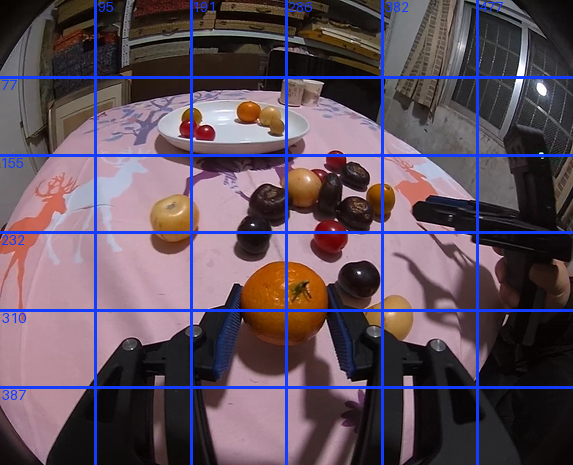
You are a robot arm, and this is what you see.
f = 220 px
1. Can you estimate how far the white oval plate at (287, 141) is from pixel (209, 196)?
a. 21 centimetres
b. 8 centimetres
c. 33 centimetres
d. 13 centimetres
d. 13 centimetres
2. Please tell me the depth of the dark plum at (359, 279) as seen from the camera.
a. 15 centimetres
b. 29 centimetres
a. 15 centimetres
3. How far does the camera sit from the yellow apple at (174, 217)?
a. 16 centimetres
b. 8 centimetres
a. 16 centimetres
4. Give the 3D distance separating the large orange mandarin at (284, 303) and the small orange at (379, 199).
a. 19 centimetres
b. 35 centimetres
a. 19 centimetres
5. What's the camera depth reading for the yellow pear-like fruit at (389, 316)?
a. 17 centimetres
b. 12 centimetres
b. 12 centimetres
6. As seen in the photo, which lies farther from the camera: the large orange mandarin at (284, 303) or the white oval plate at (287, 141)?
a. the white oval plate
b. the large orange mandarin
a. the white oval plate
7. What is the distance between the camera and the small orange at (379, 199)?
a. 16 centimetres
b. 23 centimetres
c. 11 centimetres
b. 23 centimetres
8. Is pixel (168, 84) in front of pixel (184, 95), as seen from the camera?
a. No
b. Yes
a. No
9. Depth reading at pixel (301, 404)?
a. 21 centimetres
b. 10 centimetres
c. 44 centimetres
b. 10 centimetres
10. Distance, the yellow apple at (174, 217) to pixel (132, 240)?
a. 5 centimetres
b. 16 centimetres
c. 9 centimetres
a. 5 centimetres
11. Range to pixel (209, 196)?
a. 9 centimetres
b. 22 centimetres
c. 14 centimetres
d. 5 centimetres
b. 22 centimetres
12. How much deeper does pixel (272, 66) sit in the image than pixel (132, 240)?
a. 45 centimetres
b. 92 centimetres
b. 92 centimetres
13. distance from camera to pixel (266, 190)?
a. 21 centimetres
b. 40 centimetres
a. 21 centimetres
